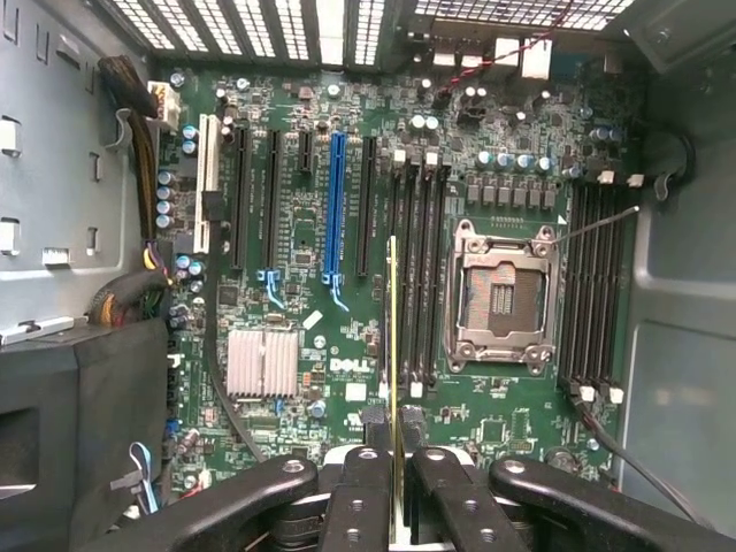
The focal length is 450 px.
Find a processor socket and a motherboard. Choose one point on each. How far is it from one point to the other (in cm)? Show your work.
Processor socket: at (501, 278), depth ~ 30.5 cm
Motherboard: at (353, 178), depth ~ 29.9 cm
Gap across the image ~ 12.0 cm
Depth gap = 30.5 - 29.9 = 0.6 cm
Distance = sqrt(gap across the image**2 + depth gap**2) = sqrt(12.0**2 + 0.6**2) = 12.0 cm
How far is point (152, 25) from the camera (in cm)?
24.8
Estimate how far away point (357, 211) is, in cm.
30.0
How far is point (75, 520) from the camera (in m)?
0.186
